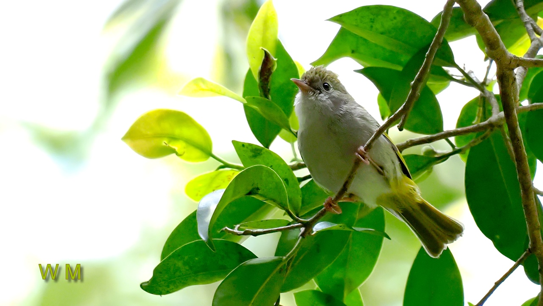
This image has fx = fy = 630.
Determine the physical width of the small bird at pixel (381, 164). 1.8 in
how far apart the small bird at pixel (381, 164) and the green leaf at pixel (496, 196) 2.3 in
How long is the small bird at pixel (381, 164) in reality? 4.7 in
need width of the yellow-green leaf at pixel (169, 135) 0.9 in
